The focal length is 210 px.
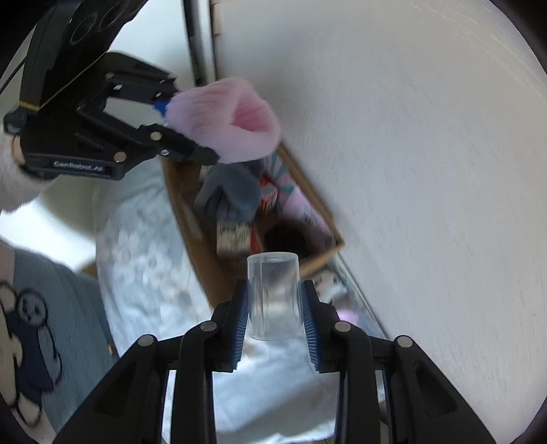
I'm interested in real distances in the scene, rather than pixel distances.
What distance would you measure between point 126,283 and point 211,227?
0.626 feet

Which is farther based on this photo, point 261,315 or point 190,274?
point 190,274

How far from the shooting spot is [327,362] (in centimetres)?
6.2

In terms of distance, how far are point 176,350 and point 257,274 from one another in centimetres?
5.7

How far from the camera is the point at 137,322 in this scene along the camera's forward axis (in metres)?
0.27

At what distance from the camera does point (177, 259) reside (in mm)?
307

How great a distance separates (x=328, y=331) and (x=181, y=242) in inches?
11.90

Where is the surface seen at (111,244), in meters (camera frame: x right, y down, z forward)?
(-0.317, 0.027, 0.322)

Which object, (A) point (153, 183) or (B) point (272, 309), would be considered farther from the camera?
(A) point (153, 183)

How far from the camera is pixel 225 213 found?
28.2 centimetres

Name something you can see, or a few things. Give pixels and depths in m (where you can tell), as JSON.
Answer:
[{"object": "cardboard box", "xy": [191, 232]}, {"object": "clear plastic cup", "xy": [273, 293]}, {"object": "grey glove", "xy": [232, 191], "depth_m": 0.258}, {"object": "fluffy pink sock", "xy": [229, 116]}, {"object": "white wall", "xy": [410, 170]}]

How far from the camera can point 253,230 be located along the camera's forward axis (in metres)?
0.30

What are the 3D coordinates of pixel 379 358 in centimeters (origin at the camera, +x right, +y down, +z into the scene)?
(4.0, 4.8, 6.1)

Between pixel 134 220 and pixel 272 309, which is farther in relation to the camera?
pixel 134 220

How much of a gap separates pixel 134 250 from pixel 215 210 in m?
0.18

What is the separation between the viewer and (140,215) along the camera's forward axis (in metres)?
0.35

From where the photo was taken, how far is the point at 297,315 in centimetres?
10.1

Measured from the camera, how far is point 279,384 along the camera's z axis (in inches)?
8.78
